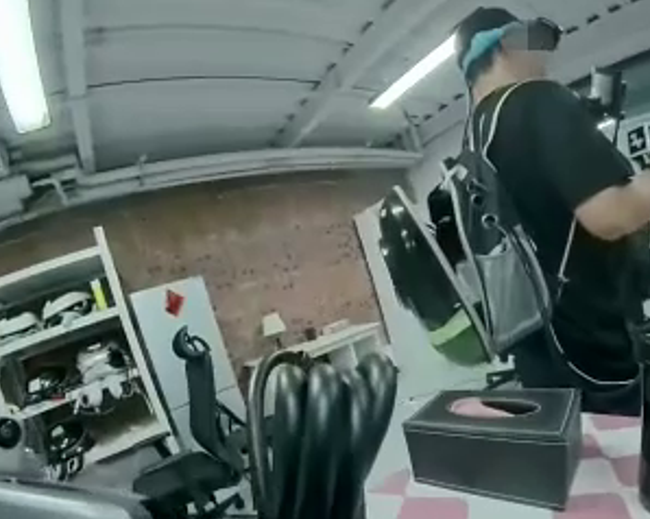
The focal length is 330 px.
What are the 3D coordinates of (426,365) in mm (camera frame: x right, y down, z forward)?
(1142, 1118, 3459)

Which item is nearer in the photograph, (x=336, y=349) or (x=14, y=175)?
(x=14, y=175)

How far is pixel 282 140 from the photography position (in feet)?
11.602

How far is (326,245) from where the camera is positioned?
3730mm

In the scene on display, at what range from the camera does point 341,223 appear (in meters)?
3.926

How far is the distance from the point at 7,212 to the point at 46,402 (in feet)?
5.389

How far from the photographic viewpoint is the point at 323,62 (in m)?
2.741

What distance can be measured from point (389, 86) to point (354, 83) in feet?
1.003

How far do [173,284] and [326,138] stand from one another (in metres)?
2.418

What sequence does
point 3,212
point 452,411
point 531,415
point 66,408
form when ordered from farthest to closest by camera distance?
point 3,212
point 66,408
point 452,411
point 531,415

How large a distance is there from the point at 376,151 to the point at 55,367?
3834mm

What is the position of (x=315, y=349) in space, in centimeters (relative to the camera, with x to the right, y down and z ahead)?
(-8.1, 78.8, 283.4)

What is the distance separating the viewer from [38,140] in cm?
198.2

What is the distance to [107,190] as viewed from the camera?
2.508m

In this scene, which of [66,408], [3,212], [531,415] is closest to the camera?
[531,415]

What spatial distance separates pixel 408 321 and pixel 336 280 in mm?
922

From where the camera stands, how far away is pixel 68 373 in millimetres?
1796

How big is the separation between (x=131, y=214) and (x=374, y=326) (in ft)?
8.125

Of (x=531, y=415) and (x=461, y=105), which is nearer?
(x=531, y=415)

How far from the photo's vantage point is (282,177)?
3.695 meters

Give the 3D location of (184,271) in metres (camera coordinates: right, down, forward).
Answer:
(-1.257, 0.066, 2.856)

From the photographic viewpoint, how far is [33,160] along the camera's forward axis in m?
2.077

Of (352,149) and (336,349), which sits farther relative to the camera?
(352,149)
